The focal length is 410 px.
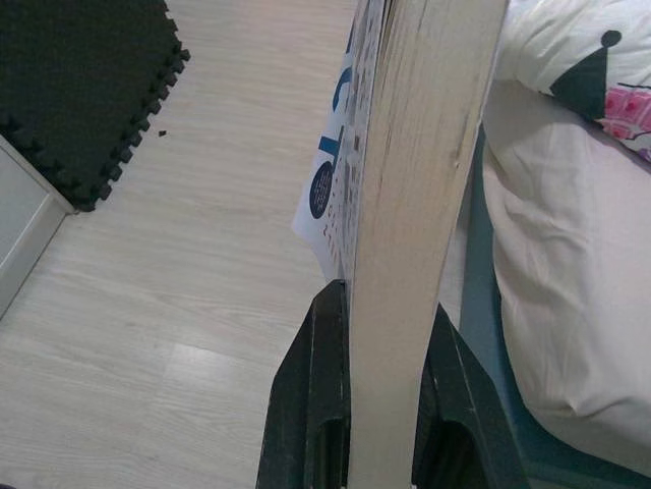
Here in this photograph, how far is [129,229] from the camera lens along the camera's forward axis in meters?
0.954

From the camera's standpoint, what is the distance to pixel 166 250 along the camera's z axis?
927mm

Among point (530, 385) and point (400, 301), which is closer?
point (400, 301)

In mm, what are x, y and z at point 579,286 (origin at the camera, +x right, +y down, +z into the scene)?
(244, 44, 398)

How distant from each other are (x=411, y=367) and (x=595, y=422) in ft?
1.276

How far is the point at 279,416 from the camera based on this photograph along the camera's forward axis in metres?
0.063

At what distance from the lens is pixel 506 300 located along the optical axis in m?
0.507

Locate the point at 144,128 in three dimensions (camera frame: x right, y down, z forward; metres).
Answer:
(-0.481, -0.295, 1.089)

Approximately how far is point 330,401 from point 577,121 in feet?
1.800

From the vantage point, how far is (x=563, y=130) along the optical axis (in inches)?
19.64

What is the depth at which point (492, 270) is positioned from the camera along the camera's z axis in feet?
1.965

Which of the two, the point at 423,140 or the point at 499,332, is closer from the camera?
the point at 423,140

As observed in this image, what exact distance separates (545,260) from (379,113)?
44.7 cm

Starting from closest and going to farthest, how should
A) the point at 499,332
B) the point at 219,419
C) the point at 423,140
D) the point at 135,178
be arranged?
the point at 423,140 → the point at 499,332 → the point at 219,419 → the point at 135,178

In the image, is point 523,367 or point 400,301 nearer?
point 400,301

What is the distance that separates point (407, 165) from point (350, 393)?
0.037 meters

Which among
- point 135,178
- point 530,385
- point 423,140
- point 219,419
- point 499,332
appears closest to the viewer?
point 423,140

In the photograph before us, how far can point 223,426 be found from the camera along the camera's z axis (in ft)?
2.439

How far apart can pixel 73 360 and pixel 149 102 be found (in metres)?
0.660

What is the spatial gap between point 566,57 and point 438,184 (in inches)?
20.47

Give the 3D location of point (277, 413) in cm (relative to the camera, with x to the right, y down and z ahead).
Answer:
(-0.8, 2.6, 6.3)

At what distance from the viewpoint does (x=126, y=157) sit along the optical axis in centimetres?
103.4

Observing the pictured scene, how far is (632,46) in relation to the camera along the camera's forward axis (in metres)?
0.428
